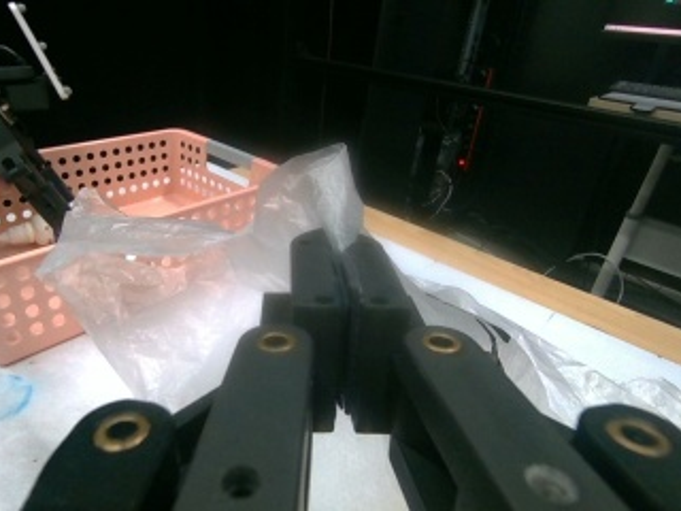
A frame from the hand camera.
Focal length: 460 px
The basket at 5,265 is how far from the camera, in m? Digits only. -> 0.261
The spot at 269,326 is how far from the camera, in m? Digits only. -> 0.075
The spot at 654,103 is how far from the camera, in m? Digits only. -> 1.088
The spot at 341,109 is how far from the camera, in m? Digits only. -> 1.507
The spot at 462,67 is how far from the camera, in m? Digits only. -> 1.956
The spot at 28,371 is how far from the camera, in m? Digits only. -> 0.292
